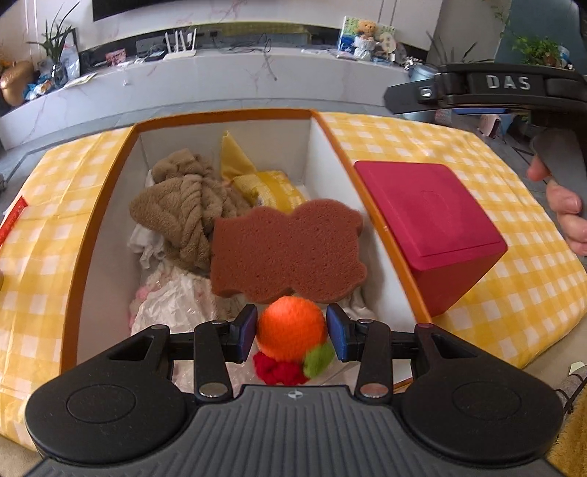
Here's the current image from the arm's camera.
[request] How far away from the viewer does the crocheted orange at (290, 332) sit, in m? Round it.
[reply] The depth is 0.11 meters.
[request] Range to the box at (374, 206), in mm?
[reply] Somewhere near 180 millimeters.
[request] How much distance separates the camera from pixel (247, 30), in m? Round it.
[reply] It's 1.27 meters away.
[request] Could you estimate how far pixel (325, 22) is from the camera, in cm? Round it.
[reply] 128 centimeters.
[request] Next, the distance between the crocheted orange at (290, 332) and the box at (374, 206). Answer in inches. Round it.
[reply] Best guess: 4 inches.
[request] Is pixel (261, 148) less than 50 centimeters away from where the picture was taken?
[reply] yes
